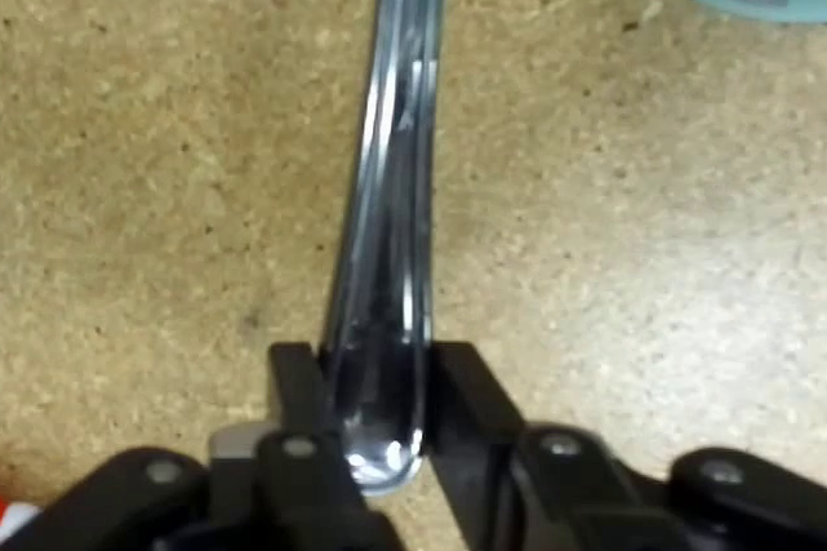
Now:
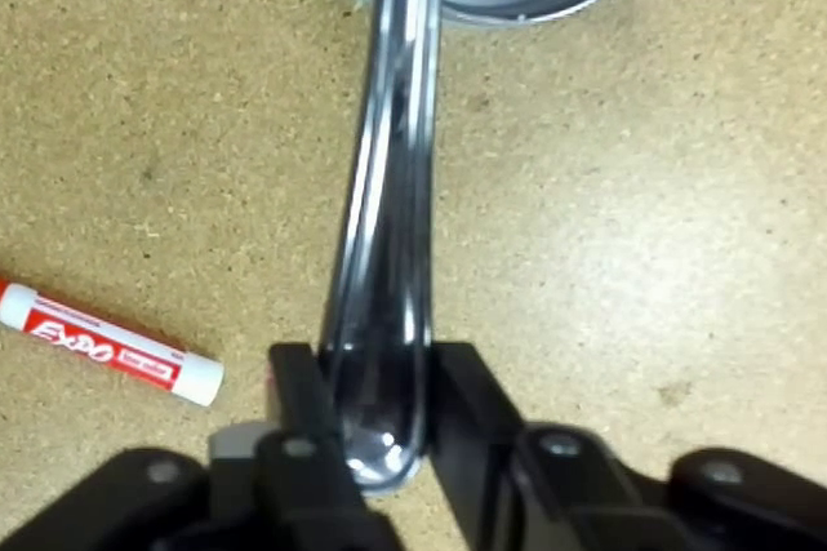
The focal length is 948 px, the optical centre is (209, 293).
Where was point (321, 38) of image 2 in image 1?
[580, 70]
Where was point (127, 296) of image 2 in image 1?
hidden
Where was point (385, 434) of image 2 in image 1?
moved
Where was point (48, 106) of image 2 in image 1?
[73, 202]
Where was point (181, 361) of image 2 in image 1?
out of view
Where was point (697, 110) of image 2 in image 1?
out of view
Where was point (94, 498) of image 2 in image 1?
on the gripper
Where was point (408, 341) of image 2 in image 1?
moved
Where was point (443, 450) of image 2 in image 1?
on the gripper
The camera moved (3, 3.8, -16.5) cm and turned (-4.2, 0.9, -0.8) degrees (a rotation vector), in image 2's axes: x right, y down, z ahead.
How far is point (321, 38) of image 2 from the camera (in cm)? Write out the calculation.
Match in image 1: (580, 70)
Lens distortion: small
Without the rotation = (580, 70) rotated by (4.2, -0.9, 0.8) degrees = (574, 2)
Parallax in x = 574 - 321 = 253 px
Pixels from centre = 574 - 209 = 365 px
Depth = (focal length · move right - pixels from centre · move ahead) / parallax = (948 · 3 - 365 · (-16.5)) / 253 = (2844 - (-6022.5)) / 253 = 8866.5 / 253 = 35.0 cm
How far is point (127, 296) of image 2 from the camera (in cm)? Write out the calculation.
Match in image 1: hidden, so can't triangulate
Estimated depth ≈ 39.3 cm
